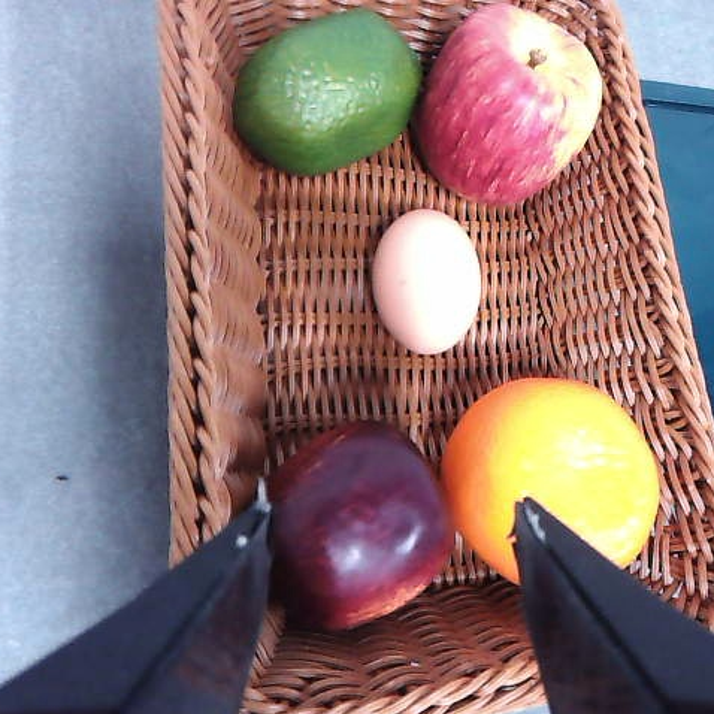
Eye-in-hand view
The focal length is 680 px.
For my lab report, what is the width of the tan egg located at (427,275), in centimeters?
4.2cm

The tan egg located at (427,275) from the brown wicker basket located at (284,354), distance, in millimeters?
67mm

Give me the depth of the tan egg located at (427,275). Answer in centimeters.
25.8cm

